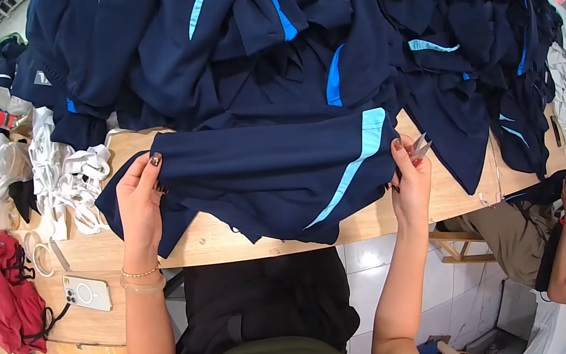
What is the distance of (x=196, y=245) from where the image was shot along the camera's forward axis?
0.41 meters

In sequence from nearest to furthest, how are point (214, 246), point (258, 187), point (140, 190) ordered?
1. point (140, 190)
2. point (258, 187)
3. point (214, 246)

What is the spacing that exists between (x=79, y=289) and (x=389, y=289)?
2.188 feet

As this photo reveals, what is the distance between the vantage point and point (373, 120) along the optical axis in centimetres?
29.8

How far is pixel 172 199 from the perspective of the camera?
0.39 meters

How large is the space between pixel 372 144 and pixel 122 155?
0.47m

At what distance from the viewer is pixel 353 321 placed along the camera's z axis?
0.43 m

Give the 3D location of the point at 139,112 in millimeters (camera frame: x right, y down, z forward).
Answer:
(-254, -123, 374)

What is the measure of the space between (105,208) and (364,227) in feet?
1.67

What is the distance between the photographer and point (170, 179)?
29.3 cm

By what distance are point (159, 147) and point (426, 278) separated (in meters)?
1.55

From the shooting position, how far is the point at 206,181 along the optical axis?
30.7 cm

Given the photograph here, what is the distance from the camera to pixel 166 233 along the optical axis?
1.288 ft

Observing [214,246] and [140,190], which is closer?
[140,190]

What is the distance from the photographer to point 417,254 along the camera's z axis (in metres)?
0.31

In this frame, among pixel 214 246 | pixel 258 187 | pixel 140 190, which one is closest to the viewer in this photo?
pixel 140 190

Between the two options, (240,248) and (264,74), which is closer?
(264,74)

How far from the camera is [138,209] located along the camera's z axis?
253 mm

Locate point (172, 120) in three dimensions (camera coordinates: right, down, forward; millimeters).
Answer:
(-193, -103, 394)

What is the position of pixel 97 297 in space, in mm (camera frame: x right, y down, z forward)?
(-426, 273, 390)

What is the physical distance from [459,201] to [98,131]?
801 mm

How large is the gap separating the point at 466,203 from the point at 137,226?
0.67 meters
